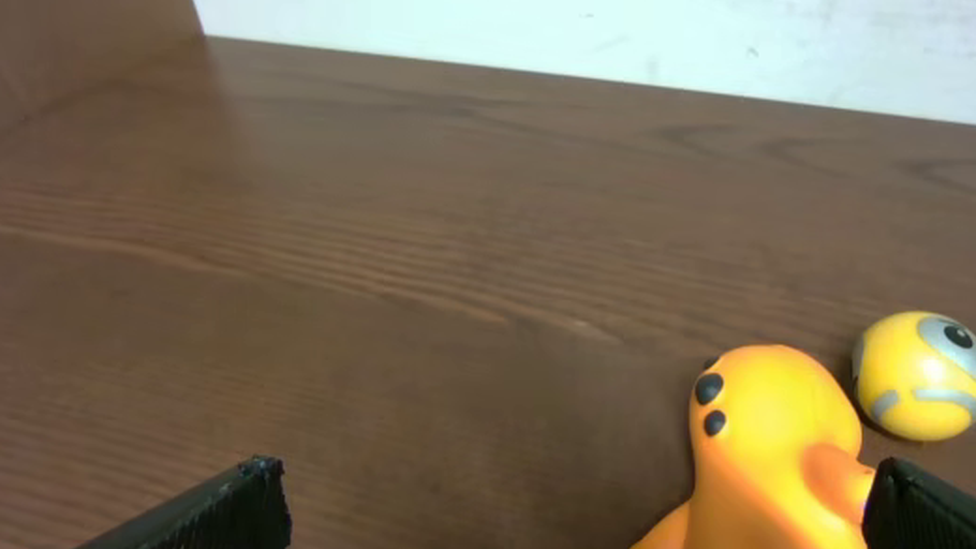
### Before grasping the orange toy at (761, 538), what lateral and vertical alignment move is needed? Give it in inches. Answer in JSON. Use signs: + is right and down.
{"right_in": 2, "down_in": 3}

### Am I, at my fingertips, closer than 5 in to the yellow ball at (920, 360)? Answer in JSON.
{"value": false}

